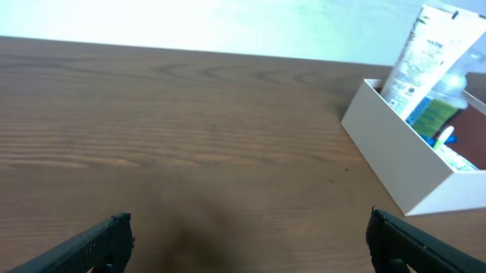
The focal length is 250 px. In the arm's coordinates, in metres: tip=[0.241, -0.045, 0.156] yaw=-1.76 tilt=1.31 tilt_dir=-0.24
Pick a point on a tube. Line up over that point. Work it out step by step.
Tube: pixel (449, 26)
Spot straight below the gripper: below the picture
Gap right in the picture: about 0.244 m
Gap up in the picture: about 0.262 m
Picture right, in the arm's axes = (cos(yaw), sin(yaw)) = (cos(-1.76), sin(-1.76)) = (-0.188, -0.982)
Picture up, in the arm's axes = (-sin(yaw), cos(yaw)) = (0.982, -0.188)
Move = gap right * picture right + gap up * picture up = 0.244 * (-0.188, -0.982) + 0.262 * (0.982, -0.188) = (0.211, -0.289) m
Target = tip + move = (0.241, -0.045) + (0.211, -0.289) = (0.452, -0.334) m
Length of the move = sqrt(0.211^2 + (-0.289)^2) = 0.358 m
Already lined up (within 0.02 m)? 0.358 >= 0.02, so no
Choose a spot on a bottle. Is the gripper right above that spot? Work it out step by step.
Bottle: pixel (444, 102)
Spot straight below the gripper: below the picture
Gap right in the picture: about 0.311 m
Gap up in the picture: about 0.258 m
Picture right, in the arm's axes = (cos(yaw), sin(yaw)) = (cos(-1.76), sin(-1.76)) = (-0.188, -0.982)
Picture up, in the arm's axes = (-sin(yaw), cos(yaw)) = (0.982, -0.188)
Move = gap right * picture right + gap up * picture up = 0.311 * (-0.188, -0.982) + 0.258 * (0.982, -0.188) = (0.195, -0.354) m
Target = tip + move = (0.241, -0.045) + (0.195, -0.354) = (0.436, -0.399) m
Length of the move = sqrt(0.195^2 + (-0.354)^2) = 0.404 m
Lined up (within 0.02 m)? 0.404 >= 0.02, so no
